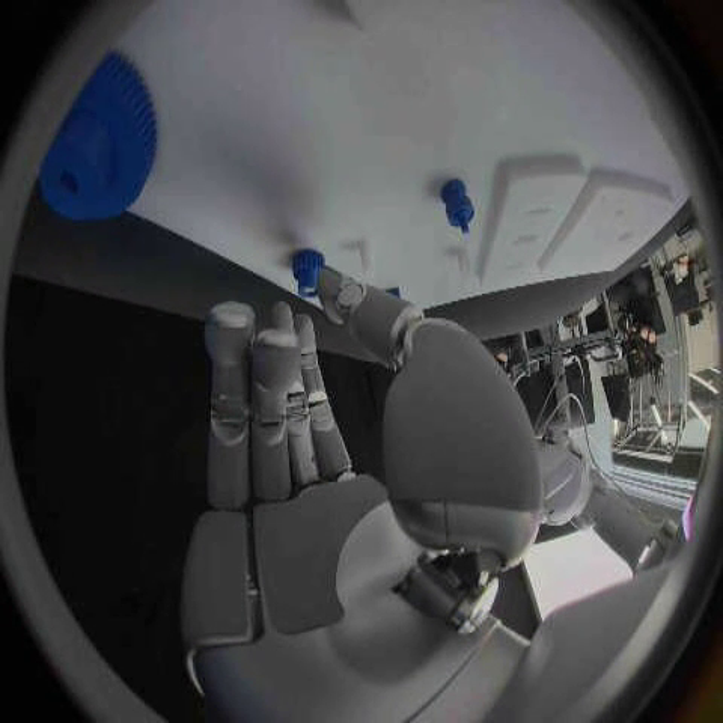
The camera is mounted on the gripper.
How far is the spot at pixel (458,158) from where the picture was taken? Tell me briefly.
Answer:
Roughly 67 mm.
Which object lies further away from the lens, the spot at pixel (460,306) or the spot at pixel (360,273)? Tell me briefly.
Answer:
Farther: the spot at pixel (460,306)
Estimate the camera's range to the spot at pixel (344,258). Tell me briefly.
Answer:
136 mm.
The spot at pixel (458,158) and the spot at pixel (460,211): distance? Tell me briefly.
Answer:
I'd say 20 mm.
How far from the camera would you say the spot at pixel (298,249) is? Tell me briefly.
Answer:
Approximately 119 mm.
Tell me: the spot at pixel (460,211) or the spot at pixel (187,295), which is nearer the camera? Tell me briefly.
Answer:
The spot at pixel (460,211) is in front.
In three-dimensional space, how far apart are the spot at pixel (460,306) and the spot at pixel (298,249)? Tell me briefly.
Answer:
About 233 mm, straight-line.
